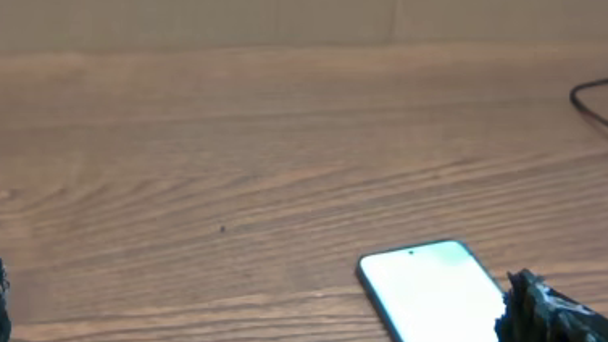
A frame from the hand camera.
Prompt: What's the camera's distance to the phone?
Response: The depth is 0.305 m.

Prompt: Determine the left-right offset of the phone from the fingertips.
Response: Roughly 0.101 m right.

